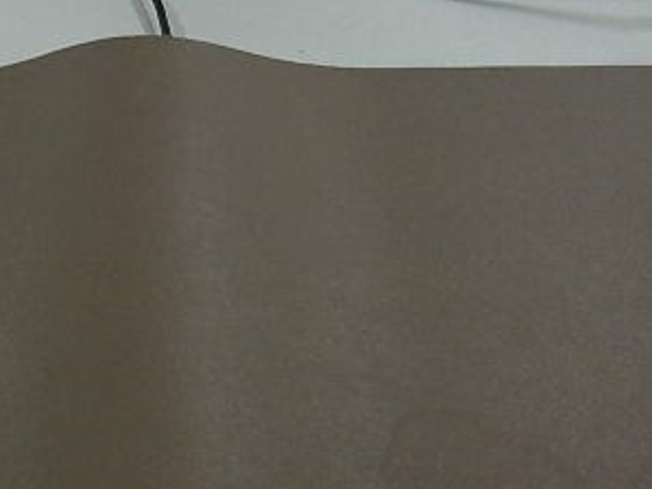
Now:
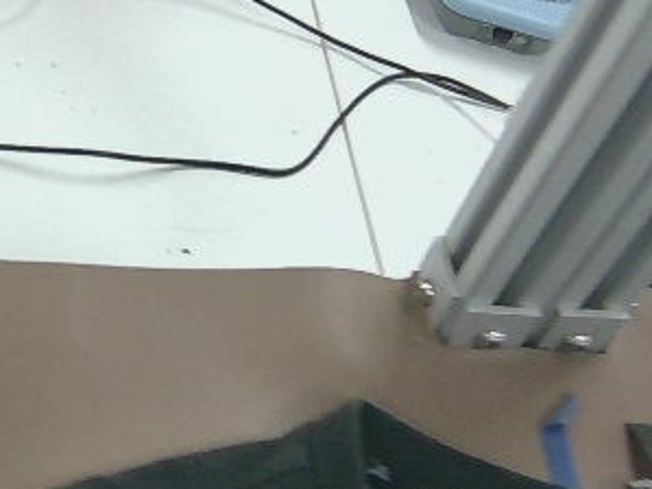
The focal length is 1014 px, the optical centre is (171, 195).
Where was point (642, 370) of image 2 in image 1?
out of view
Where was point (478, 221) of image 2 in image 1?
out of view
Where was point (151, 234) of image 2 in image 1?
out of view
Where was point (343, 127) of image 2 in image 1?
out of view
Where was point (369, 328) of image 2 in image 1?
out of view
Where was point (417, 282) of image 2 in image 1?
out of view
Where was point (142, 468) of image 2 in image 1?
out of view
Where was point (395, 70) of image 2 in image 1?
out of view
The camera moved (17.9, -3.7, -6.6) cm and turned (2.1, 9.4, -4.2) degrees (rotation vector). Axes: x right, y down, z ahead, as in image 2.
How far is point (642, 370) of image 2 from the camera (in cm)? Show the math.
Same point in image 1: out of view, so can't triangulate
Estimated depth: about 36.5 cm
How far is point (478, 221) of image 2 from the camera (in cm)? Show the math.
Same point in image 1: out of view, so can't triangulate
Estimated depth: about 33.4 cm
